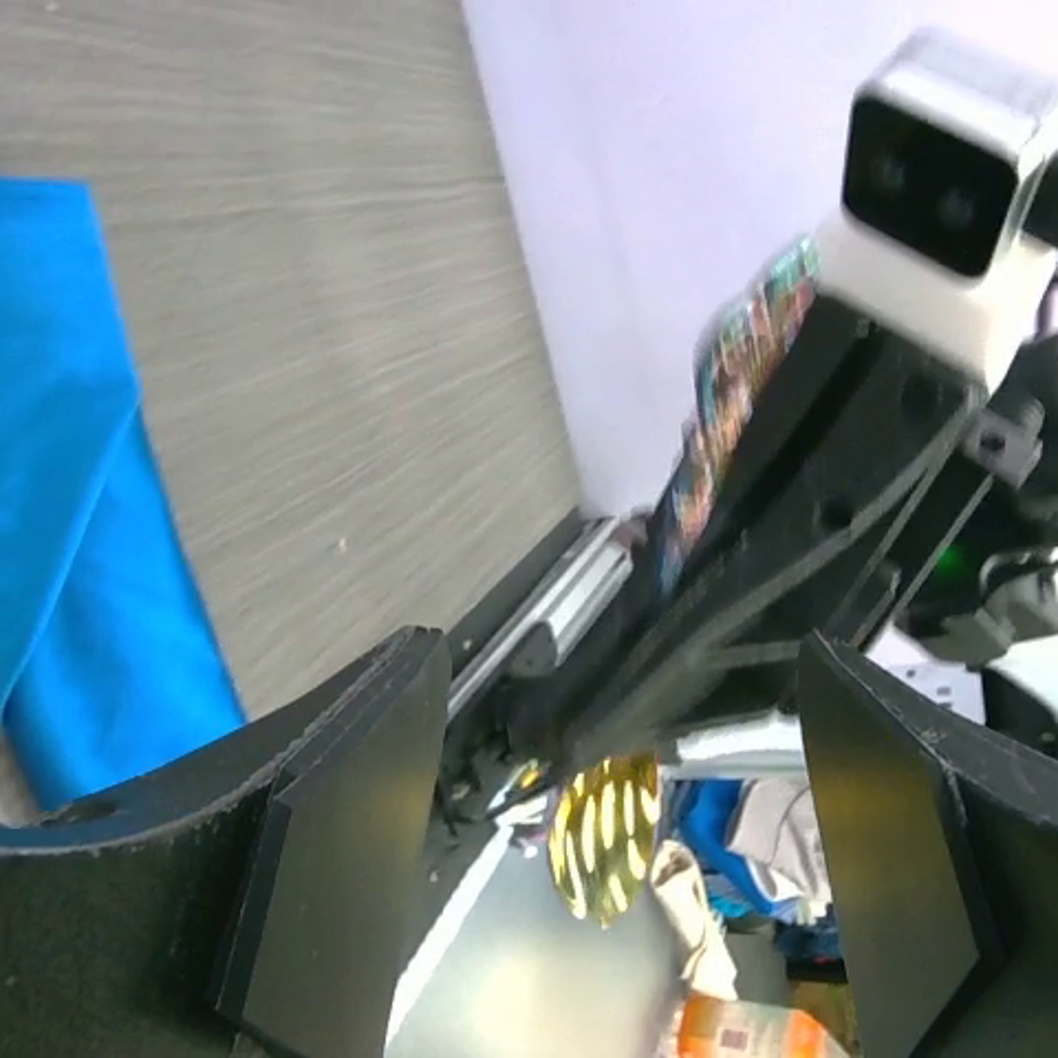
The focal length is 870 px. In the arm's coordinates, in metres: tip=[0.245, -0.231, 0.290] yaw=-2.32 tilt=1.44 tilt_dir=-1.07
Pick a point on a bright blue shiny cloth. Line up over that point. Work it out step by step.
Bright blue shiny cloth: at (71, 585)
Where the gripper would land: left of the picture
Offset right in the picture: about 0.077 m
Offset up in the picture: about 0.062 m
Picture right, in the arm's axes = (cos(yaw), sin(yaw)) = (cos(-2.32), sin(-2.32)) = (-0.681, -0.732)
Picture up, in the arm's axes = (-sin(yaw), cos(yaw)) = (0.732, -0.681)
Move = offset right * picture right + offset up * picture up = 0.077 * (-0.681, -0.732) + 0.062 * (0.732, -0.681) = (-0.007, -0.099) m
New position = tip + move = (0.245, -0.231) + (-0.007, -0.099) = (0.238, -0.330) m
Length of the move = sqrt((-0.007)^2 + (-0.099)^2) = 0.099 m
Lined up before the move (within 0.02 m)? 0.099 >= 0.02, so no
